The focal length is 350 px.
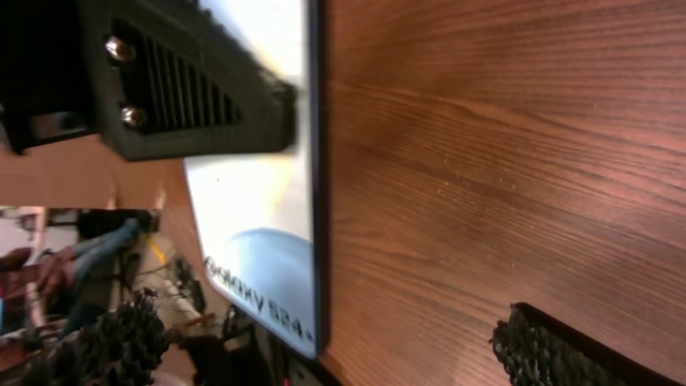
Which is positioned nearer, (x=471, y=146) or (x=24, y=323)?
(x=471, y=146)

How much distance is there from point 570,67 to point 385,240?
241 mm

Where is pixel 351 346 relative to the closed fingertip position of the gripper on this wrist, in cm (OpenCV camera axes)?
(1.4, 15.8, 33.6)

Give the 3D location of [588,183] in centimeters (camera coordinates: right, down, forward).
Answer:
(19.6, -0.6, 27.1)

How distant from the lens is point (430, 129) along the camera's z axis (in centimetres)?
36.8

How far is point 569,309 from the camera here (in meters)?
0.276

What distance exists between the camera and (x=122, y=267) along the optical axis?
3.588 meters

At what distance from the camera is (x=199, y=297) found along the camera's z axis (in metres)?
2.407

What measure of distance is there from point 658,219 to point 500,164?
0.383 ft

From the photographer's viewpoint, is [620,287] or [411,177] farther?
[411,177]

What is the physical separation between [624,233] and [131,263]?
13.026 feet

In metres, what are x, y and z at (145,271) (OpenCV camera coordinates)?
(-1.781, 0.734, 3.161)

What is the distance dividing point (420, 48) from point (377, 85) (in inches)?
2.53

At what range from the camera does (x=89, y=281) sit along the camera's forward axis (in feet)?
11.053

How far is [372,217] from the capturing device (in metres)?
0.415

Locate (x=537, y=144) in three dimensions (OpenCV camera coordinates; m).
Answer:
(0.170, -0.041, 0.297)

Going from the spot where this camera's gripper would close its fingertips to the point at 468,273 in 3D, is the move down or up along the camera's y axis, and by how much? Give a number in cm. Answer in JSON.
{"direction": "down", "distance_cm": 4.4}

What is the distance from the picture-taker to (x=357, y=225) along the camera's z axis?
1.412 ft

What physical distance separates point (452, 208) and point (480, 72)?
13.4 cm

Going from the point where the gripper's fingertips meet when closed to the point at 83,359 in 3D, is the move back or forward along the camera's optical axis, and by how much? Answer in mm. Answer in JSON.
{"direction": "back", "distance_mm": 32}

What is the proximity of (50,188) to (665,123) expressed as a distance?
36.95 inches

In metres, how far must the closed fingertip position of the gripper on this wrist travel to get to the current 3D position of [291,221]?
0.032

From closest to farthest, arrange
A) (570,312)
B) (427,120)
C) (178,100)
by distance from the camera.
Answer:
(178,100)
(570,312)
(427,120)

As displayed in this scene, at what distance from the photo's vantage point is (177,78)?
97 mm

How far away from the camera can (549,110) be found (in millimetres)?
292

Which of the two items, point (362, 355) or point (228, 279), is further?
point (362, 355)

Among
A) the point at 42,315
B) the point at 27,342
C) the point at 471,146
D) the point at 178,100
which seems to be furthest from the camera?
the point at 42,315
